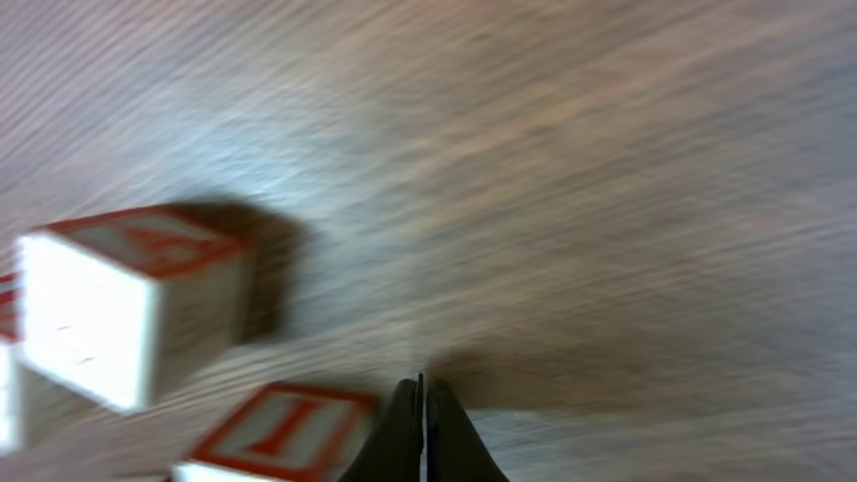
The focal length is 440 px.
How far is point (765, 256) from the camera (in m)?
0.076
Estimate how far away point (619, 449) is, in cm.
9.2
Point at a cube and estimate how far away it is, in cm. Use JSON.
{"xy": [135, 283], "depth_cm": 7.8}
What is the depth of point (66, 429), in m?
0.141
